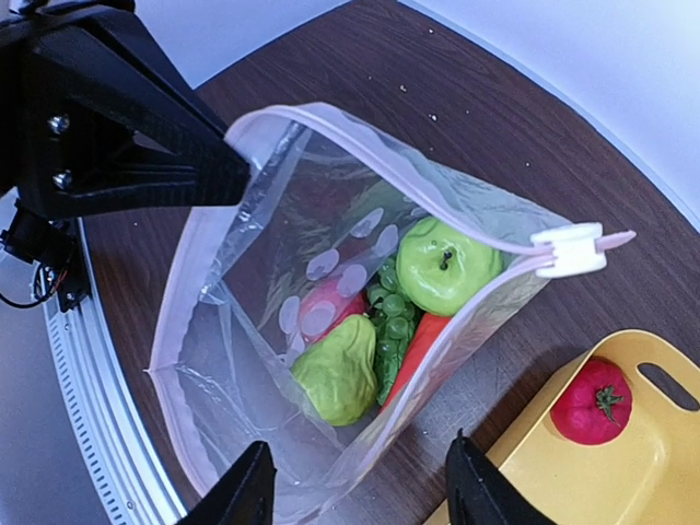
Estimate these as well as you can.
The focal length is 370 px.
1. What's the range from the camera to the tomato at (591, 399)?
Approximately 0.250 meters
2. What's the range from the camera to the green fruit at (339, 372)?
Approximately 0.264 meters
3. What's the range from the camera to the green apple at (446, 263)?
Approximately 0.244 meters
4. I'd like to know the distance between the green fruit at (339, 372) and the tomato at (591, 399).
Approximately 0.210 meters
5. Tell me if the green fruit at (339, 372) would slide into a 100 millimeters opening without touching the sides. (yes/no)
Yes
